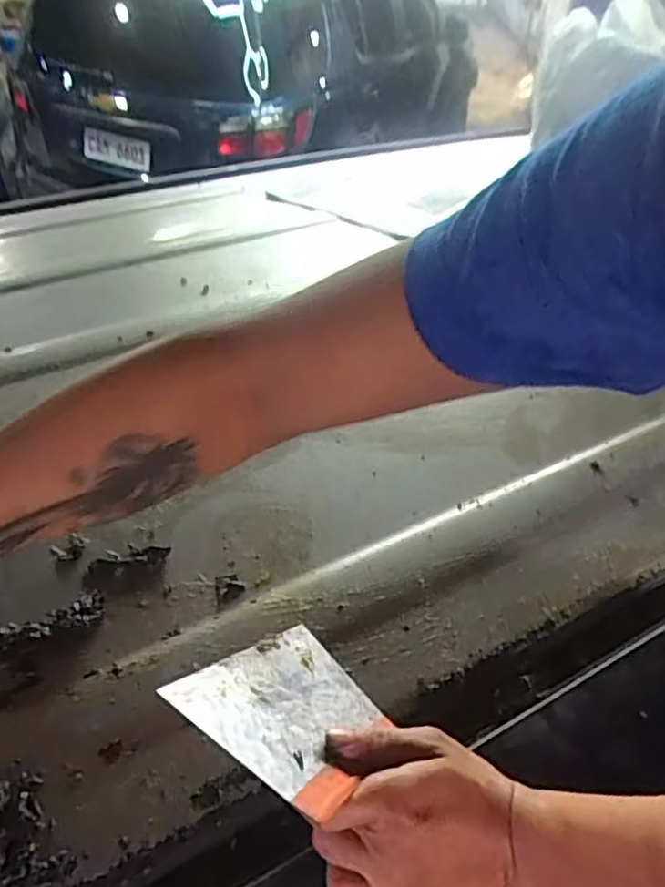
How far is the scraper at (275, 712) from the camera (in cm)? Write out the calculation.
Edge pixels: (172, 681), (333, 816)
Physical size ≈ 12.2 cm
Size in pixels = √((333 - 172)² + (816 - 681)²) = 210 px
Focal length ≈ 670 px
Distance = focal length · physical size / size in pixels = 670 · 12.2 / 210 = 38.9 cm
